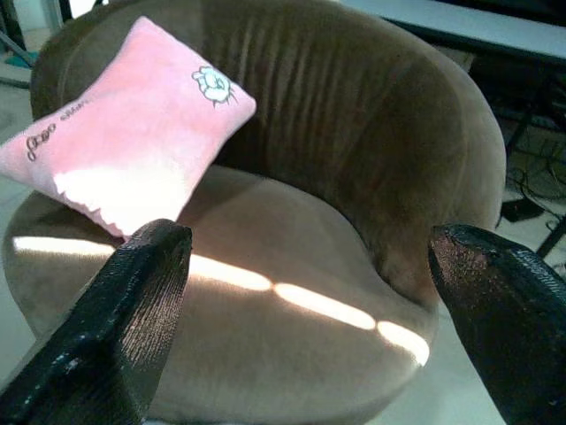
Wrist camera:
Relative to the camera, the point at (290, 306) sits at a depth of 54.3 centimetres.
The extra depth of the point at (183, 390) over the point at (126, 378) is 39.6 centimetres.
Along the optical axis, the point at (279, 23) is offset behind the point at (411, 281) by 15.3 centimetres.
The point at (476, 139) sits 56.0 centimetres from the camera.
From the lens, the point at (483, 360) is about 8.0 centimetres away.
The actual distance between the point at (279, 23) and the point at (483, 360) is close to 79.9 centimetres.
